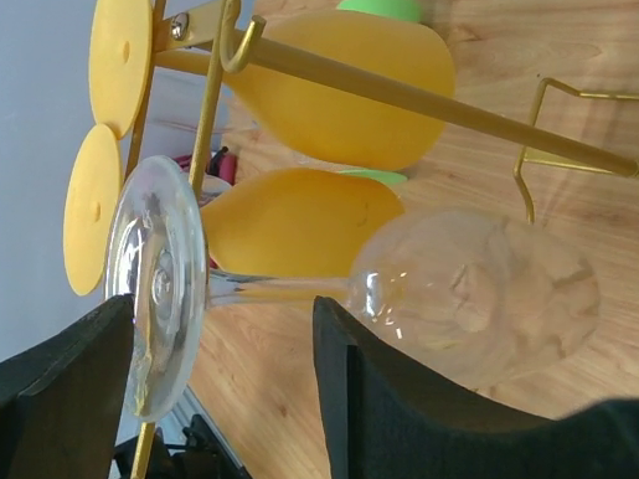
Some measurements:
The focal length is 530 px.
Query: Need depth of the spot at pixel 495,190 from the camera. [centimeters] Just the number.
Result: 46.7
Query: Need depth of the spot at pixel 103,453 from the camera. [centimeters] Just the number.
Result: 11.0
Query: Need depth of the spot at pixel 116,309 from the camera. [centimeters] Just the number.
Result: 12.4
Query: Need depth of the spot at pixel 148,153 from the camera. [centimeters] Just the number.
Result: 86.3
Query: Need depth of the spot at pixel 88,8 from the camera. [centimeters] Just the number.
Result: 74.6
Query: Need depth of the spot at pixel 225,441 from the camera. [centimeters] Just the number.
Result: 76.3
